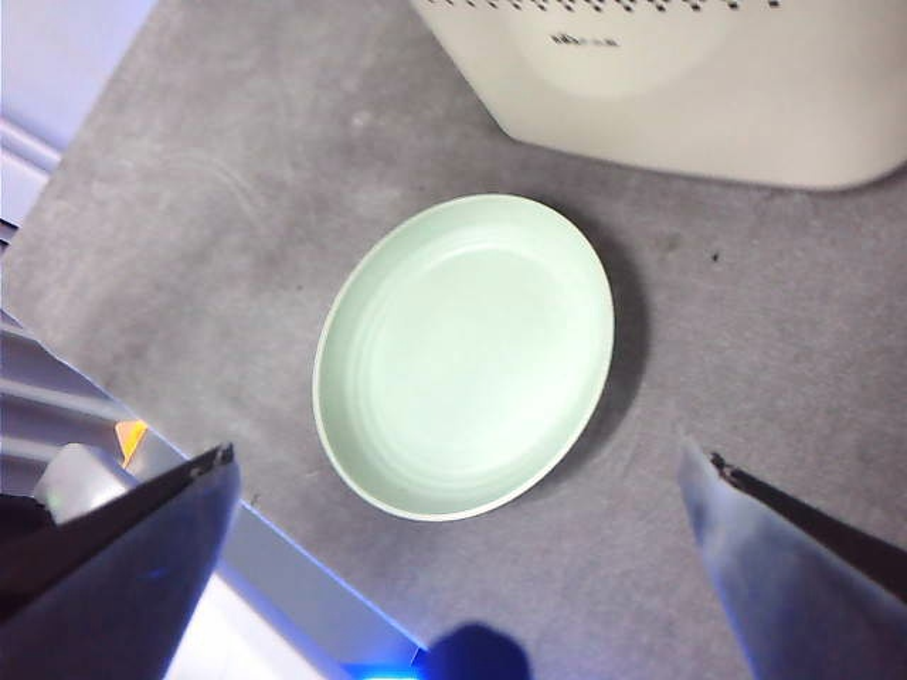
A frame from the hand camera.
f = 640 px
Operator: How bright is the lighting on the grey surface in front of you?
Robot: The surface is brightly lit, with some soft shadows.
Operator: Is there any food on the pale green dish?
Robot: No, the pale green dish is empty.
Operator: Please tell me the depth of the plate at (x=468, y=356) as seen from the camera.
Robot: 15.1 inches
Operator: teleop check: sideways distance from claw to the plate at (x=468, y=356)?
Robot: 0.1 inches right
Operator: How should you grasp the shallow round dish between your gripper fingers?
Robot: Pinch its rim gently and keep it level.
